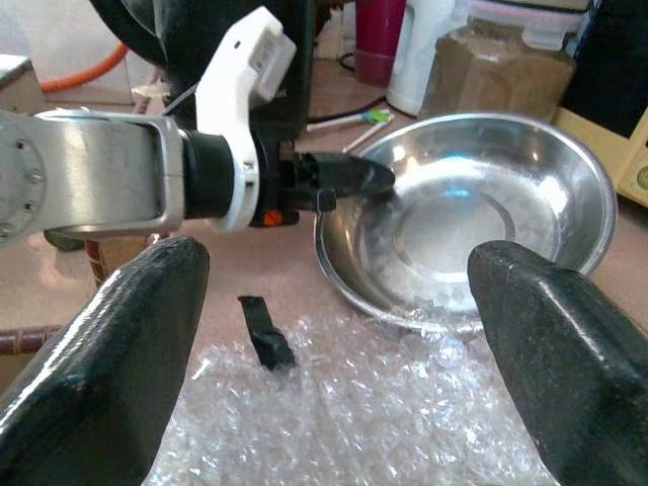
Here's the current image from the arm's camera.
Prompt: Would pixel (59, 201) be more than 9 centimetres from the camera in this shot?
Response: Yes

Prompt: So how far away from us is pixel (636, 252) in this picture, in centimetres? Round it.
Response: 31

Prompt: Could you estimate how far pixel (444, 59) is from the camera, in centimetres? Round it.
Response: 42

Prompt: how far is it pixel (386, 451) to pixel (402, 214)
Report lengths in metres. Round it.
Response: 0.17

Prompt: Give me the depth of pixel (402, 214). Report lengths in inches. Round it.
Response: 11

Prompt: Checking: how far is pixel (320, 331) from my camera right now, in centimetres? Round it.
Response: 20

